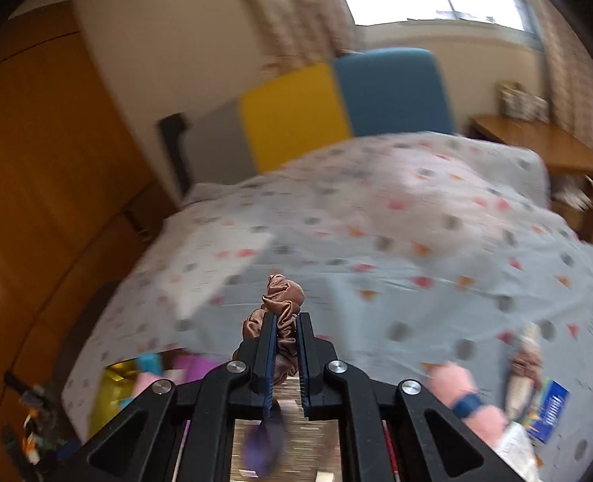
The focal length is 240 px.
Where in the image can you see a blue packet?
(551,409)

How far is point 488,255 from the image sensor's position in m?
0.290

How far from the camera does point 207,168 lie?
1.006 metres

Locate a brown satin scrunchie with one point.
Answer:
(283,307)

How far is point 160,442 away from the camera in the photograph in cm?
4.0

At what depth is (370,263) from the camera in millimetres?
422

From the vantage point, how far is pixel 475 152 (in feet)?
1.541

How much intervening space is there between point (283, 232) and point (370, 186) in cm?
23.5

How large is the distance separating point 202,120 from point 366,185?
808 millimetres

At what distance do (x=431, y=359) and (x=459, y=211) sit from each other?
0.250 meters

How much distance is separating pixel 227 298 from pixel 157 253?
54.5 cm

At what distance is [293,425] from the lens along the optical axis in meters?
0.162

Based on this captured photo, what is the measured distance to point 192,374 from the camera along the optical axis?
0.196m

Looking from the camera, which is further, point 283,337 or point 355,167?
point 355,167

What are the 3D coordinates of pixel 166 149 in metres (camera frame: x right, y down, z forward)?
(-0.685, -0.499, 1.092)

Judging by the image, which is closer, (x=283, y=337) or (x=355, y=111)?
(x=283, y=337)

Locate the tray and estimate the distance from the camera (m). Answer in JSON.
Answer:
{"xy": [112, 389], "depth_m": 0.339}

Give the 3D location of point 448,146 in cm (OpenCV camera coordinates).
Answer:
(40.4, -25.6, 51.6)

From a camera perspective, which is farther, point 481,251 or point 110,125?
point 110,125

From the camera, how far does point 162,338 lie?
42.9 centimetres

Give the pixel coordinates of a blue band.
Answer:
(468,401)
